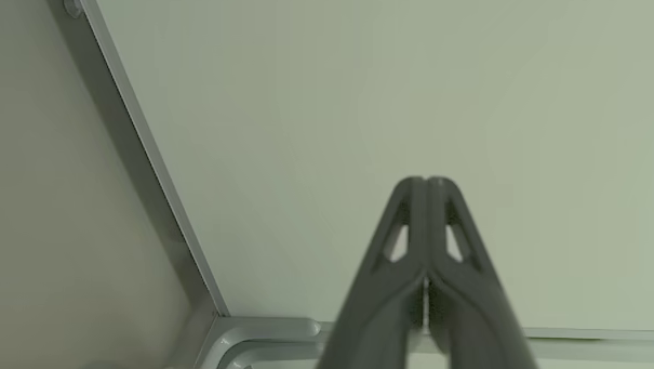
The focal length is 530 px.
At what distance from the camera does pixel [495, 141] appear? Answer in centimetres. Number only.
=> 61.2
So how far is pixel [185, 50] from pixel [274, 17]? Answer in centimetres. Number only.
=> 12.1
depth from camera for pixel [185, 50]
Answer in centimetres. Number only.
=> 64.0
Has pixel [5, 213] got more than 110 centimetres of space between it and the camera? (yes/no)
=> No
